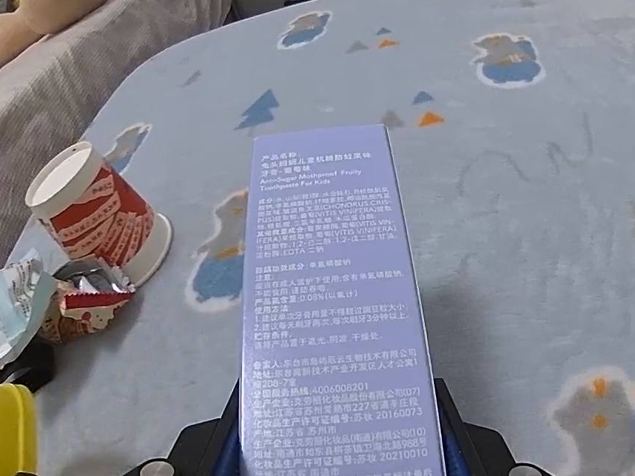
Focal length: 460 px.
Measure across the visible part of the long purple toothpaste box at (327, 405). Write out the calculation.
True size ~ 4.2 cm
Edges: (240, 412), (434, 397)
Size in pixels = sqrt((434 - 240)**2 + (412 - 397)**2) = 195 px
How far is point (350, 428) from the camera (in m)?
0.09
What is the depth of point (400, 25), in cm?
37.8
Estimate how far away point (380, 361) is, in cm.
9.9
